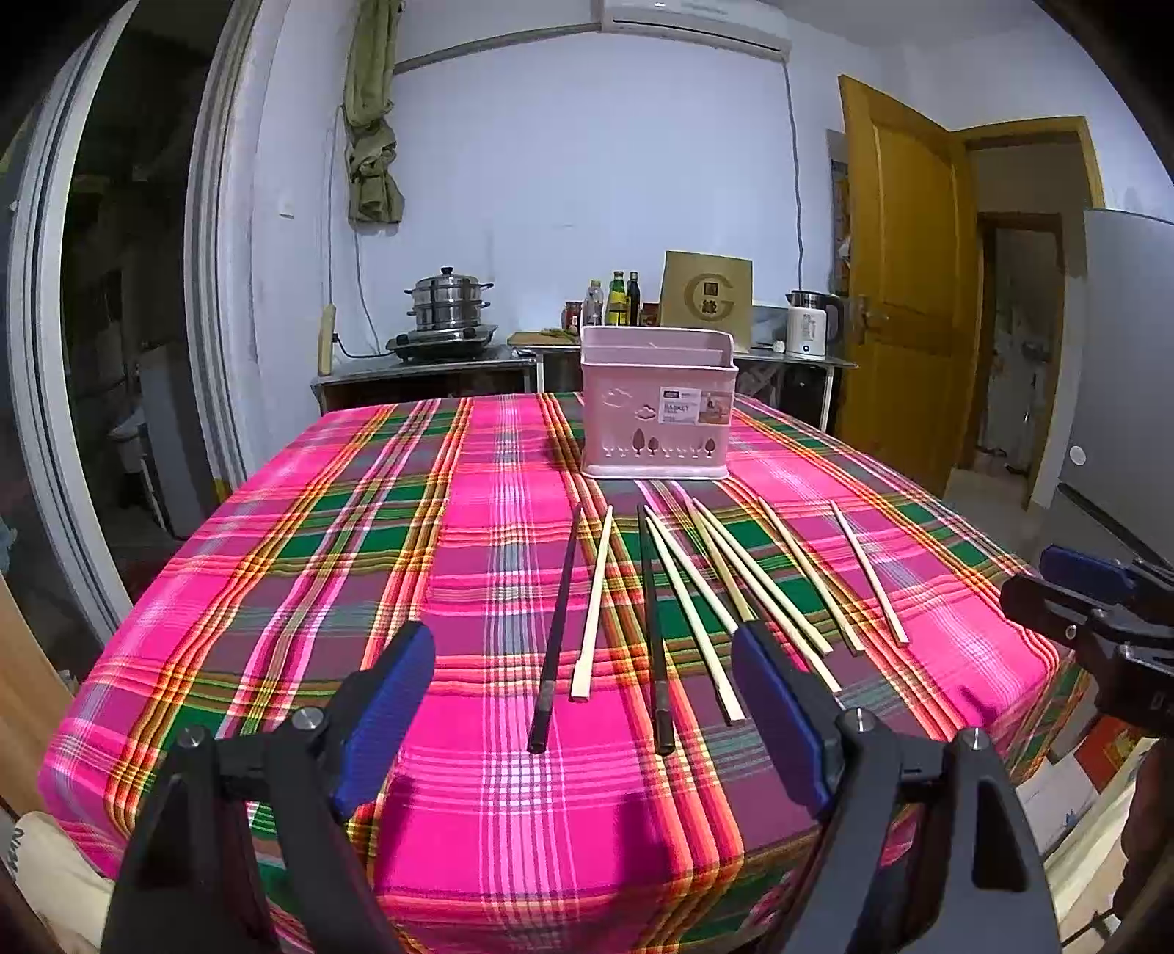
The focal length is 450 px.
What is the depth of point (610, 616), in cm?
25.0
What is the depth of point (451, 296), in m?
1.322
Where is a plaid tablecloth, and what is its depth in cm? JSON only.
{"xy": [367, 529], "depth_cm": 33.6}
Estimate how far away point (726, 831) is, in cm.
13.1
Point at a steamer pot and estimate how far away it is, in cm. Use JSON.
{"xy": [448, 298], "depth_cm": 132.0}
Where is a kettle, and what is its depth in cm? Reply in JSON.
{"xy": [811, 323], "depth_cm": 126.6}
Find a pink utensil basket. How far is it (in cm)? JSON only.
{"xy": [655, 402], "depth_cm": 39.9}
